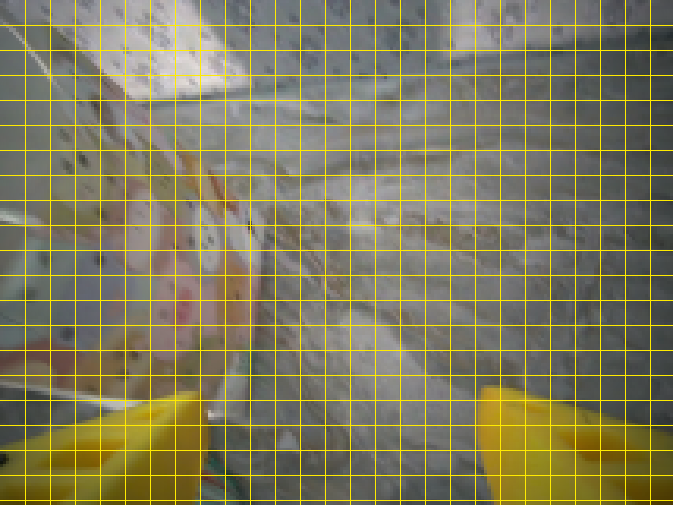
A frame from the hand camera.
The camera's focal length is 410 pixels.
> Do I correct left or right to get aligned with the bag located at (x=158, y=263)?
Left.
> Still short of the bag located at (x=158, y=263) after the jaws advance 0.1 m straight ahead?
Yes.
